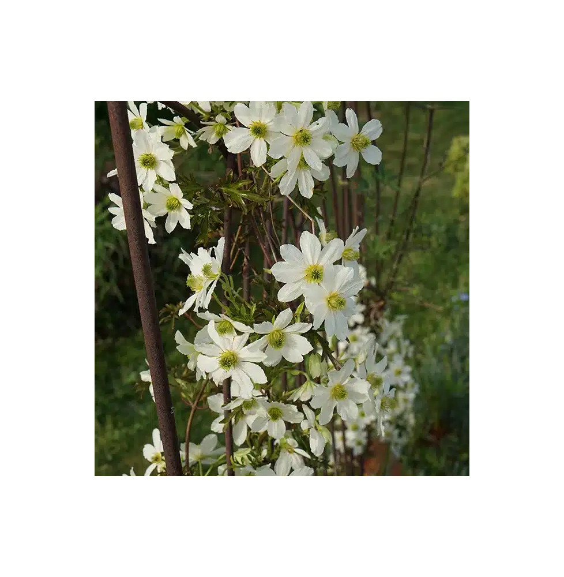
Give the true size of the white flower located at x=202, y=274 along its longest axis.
7.2 centimetres.
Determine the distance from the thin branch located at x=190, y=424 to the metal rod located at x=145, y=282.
12.7 centimetres.
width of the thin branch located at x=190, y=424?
0.4 centimetres.
